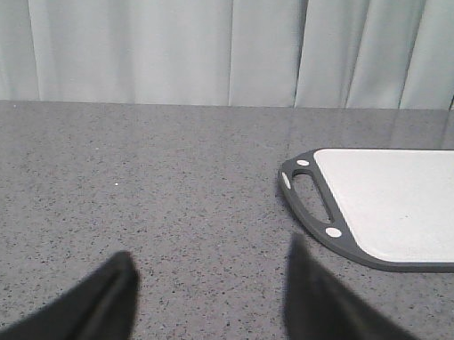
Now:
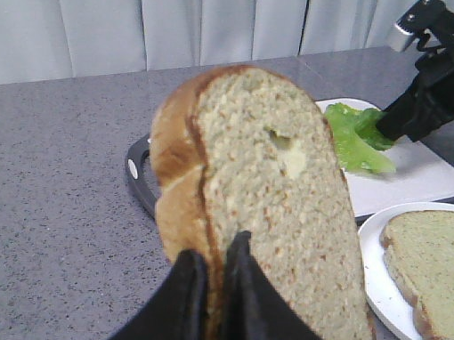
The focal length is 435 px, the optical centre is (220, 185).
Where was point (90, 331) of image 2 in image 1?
[244, 310]
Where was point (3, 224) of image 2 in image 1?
[168, 209]
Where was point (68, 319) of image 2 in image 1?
[225, 295]
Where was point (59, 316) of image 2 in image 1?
[216, 291]
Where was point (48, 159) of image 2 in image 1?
[206, 165]
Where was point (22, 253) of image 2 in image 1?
[184, 234]
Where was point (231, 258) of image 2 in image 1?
moved
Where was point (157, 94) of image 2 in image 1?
[304, 127]
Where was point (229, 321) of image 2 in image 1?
on the gripper
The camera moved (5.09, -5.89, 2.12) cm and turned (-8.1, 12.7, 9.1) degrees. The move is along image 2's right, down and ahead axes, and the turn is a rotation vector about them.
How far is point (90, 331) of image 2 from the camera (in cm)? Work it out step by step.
In image 1: (244, 310)
Lens distortion: small
Corrected for the turn = (244, 310) rotated by (8.1, -12.7, -9.1) degrees = (162, 249)
Shift in y = 249 - 331 = -82 px
Pixels from centre = 249 - 185 = 64 px
Depth = (focal length * move down - pixels from centre * move ahead) / shift = (435 * (-5.89) - 64 * 2.12) / (-82) = (-2562.15 - 135.68) / (-82) = -2697.83 / (-82) = 32.9 cm
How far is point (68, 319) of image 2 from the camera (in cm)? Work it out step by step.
In image 1: (225, 295)
Lens distortion: small
Corrected for the turn = (225, 295) rotated by (8.1, -12.7, -9.1) degrees = (141, 238)
Shift in y = 238 - 319 = -81 px
Pixels from centre = 238 - 185 = 53 px
Depth = (focal length * move down - pixels from centre * move ahead) / shift = (435 * (-5.89) - 53 * 2.12) / (-81) = (-2562.15 - 112.36) / (-81) = -2674.51 / (-81) = 33.0 cm
